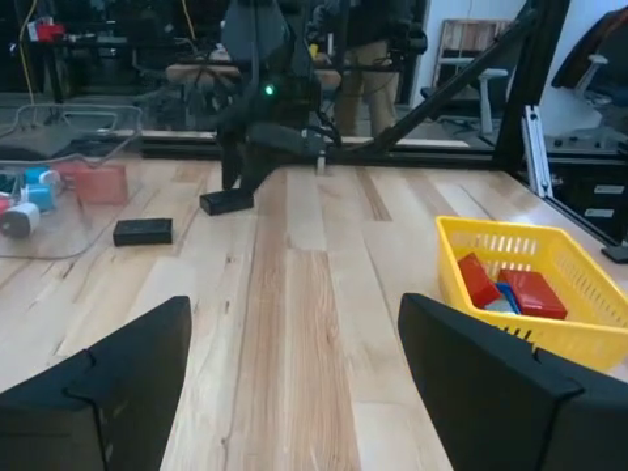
<question>Please estimate how far the red block seen at (484,293) lies ahead of the gripper tips along its pointing axis.</question>
<answer>21.0 cm</answer>
<question>State whether the red block seen at (484,293) appears left or right of the gripper.</question>
<answer>right</answer>
